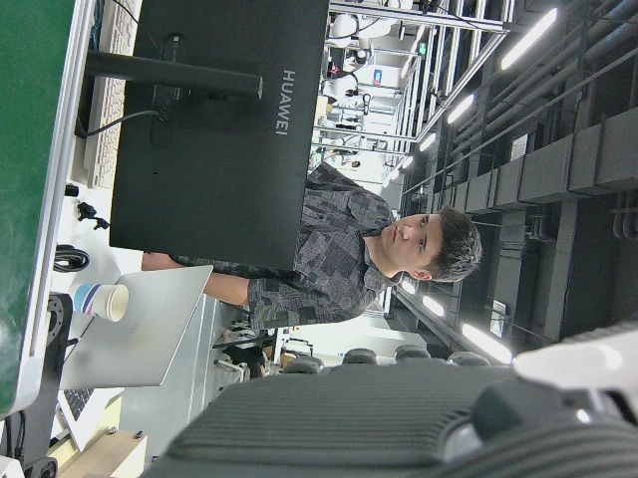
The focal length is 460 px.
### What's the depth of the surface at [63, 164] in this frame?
31.8 cm

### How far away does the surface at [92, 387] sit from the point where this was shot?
86.5 cm

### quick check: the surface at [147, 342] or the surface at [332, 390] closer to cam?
The surface at [332, 390]

